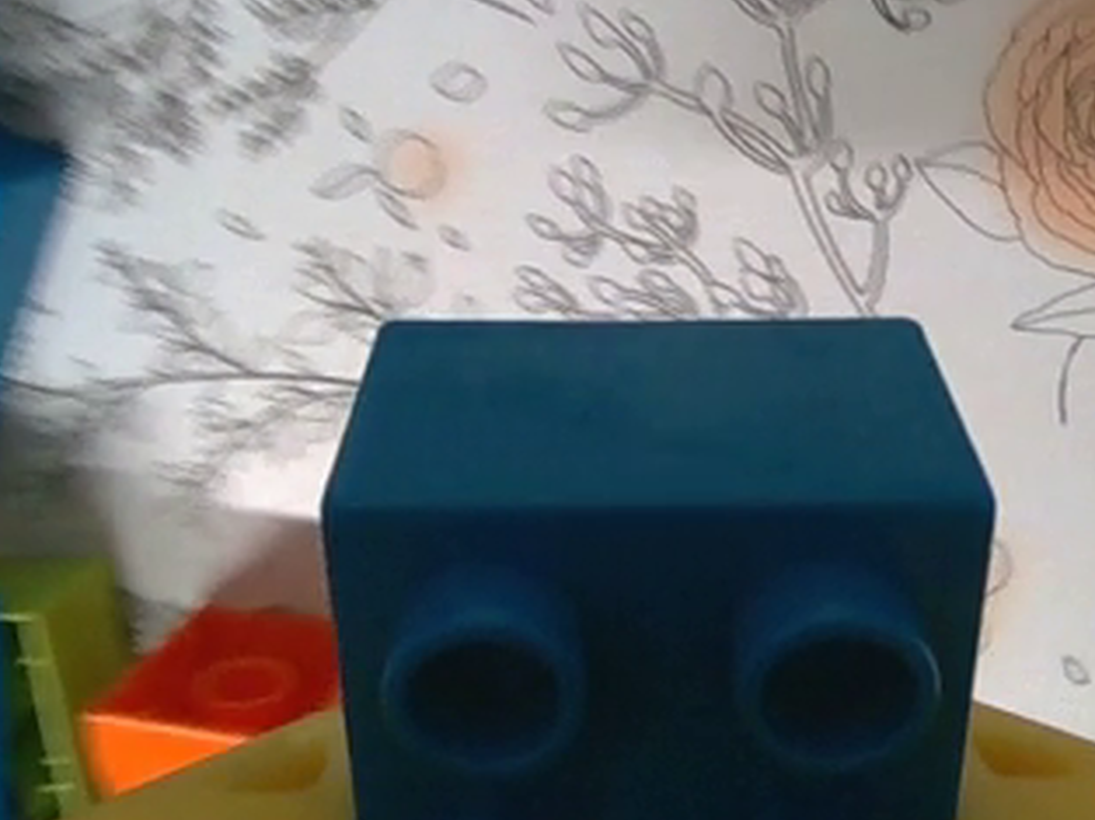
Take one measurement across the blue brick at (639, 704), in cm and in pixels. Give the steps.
True size ≈ 3.3 cm
Edges: (346, 704), (967, 704)
Size in the image = 967 - 346 = 621 px
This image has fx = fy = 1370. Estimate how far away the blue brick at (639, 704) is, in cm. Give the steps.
Distance = focal length · true size / size in the image = 1370 · 3.3 / 621 = 7.3 cm
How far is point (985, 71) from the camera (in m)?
0.172
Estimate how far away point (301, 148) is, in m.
0.193
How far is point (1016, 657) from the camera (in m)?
0.189
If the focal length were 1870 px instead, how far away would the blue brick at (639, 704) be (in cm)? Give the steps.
Distance = focal length · true size / size in the image = 1870 · 3.3 / 621 = 9.9 cm
